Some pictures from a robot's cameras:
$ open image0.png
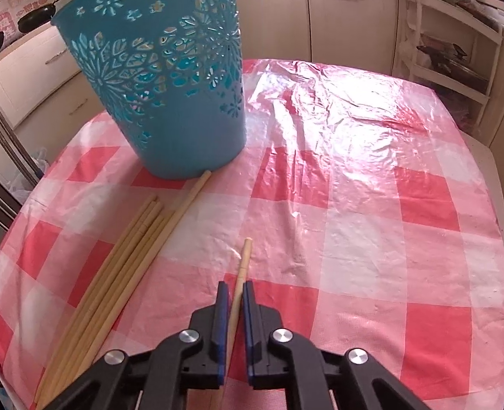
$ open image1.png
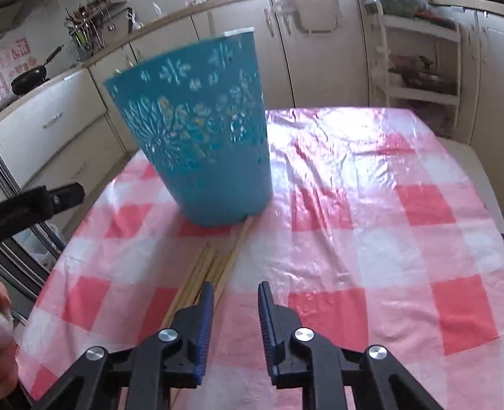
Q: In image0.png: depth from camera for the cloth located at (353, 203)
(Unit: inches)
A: The cloth located at (353, 203) sits about 6.1 inches away.
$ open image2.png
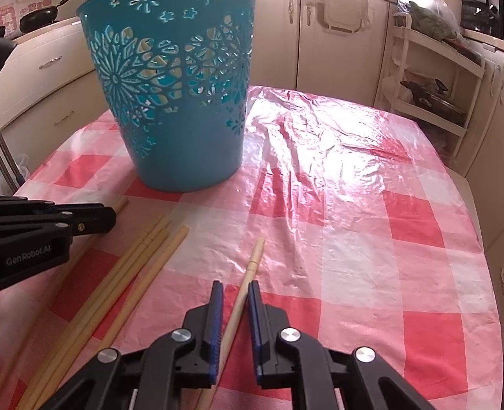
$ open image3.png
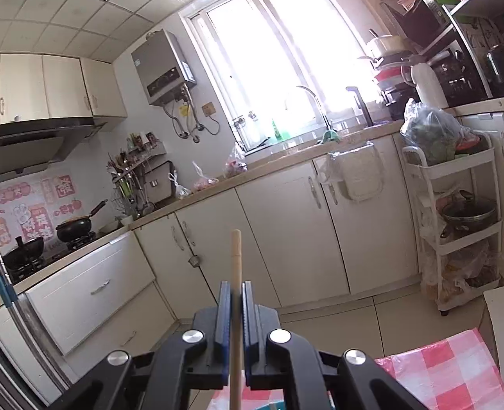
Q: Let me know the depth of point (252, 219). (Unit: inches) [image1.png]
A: I'd estimate 8.7 inches.
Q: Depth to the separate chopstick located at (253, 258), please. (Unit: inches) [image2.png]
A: Depth: 5.6 inches.
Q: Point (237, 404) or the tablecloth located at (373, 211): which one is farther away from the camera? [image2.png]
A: It would be the tablecloth located at (373, 211).
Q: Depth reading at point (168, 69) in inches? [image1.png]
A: The depth is 4.7 inches.
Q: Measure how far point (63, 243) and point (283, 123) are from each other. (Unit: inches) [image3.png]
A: ~67.4 inches
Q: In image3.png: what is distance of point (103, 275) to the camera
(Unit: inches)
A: Looks like 39.8 inches.
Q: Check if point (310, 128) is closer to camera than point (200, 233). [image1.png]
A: No.
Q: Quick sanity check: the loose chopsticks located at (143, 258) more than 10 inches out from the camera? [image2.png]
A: No.
